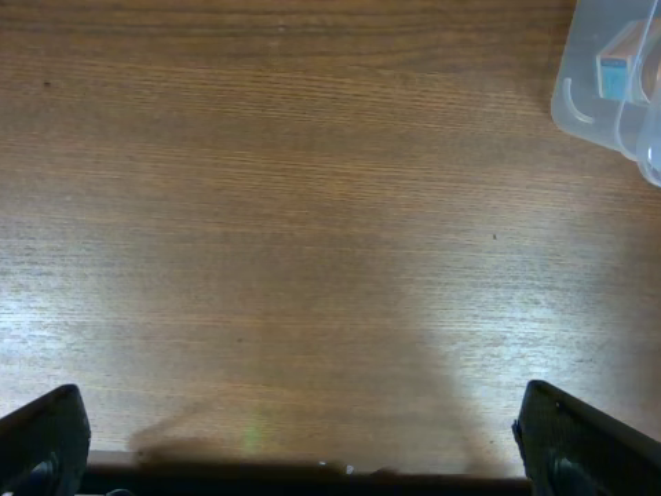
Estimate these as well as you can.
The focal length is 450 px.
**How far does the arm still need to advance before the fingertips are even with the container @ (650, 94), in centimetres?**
10.2 cm

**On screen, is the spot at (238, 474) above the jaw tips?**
no

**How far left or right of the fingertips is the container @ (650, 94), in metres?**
right: 0.128 m

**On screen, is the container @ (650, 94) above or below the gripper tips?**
above

